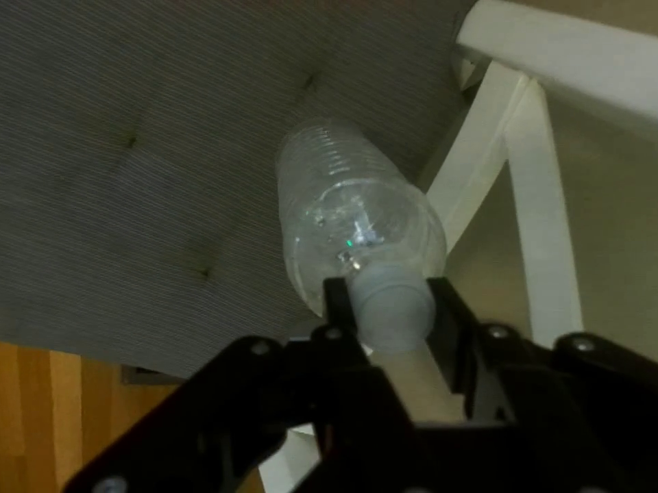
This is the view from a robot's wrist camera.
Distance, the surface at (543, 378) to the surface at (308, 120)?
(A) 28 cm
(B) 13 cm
A
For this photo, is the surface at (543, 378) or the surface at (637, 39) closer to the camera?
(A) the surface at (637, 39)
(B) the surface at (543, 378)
B
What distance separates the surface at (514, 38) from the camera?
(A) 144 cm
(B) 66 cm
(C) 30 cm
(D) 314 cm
C
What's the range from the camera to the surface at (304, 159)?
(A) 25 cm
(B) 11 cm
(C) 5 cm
A
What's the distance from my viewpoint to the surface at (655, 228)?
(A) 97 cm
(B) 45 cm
B
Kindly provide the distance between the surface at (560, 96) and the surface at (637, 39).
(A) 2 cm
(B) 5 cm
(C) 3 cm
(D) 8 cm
B
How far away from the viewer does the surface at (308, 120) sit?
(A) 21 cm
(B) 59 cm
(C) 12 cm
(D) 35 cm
D
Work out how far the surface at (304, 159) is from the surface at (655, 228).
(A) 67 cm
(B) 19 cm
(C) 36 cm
C
